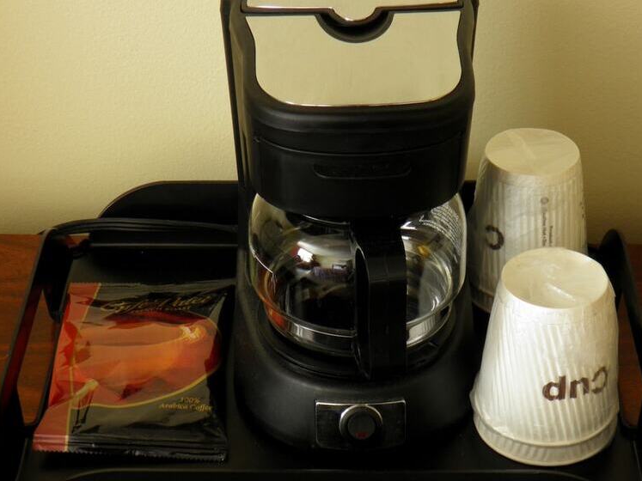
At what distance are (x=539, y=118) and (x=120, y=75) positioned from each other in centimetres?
42

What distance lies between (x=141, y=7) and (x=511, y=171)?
0.39 m

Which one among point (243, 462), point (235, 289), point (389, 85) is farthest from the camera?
point (235, 289)

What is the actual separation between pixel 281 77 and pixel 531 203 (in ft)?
0.84

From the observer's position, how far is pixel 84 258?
0.88 m

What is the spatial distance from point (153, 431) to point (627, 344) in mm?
431

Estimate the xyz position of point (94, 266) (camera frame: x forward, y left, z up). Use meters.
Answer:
(0.87, 0.22, -0.03)

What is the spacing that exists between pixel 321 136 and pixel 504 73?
15.6 inches

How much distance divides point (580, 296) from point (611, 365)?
0.21 ft

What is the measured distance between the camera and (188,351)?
29.1 inches

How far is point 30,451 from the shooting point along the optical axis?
26.7 inches

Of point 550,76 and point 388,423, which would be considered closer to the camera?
point 388,423

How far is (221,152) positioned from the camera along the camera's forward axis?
3.07 ft

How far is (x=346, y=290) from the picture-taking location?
71cm

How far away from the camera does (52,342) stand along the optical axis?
82 centimetres

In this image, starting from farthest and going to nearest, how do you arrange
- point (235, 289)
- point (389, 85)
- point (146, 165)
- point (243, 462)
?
point (146, 165) → point (235, 289) → point (243, 462) → point (389, 85)

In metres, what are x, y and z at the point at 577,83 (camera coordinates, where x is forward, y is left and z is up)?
(0.87, -0.25, 0.16)

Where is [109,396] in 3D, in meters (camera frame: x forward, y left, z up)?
(0.70, 0.17, -0.12)

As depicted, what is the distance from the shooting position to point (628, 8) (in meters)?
0.83

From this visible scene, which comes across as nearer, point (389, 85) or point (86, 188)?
point (389, 85)

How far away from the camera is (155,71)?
879 mm

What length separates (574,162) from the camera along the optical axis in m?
0.71

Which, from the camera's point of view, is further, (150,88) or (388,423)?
(150,88)
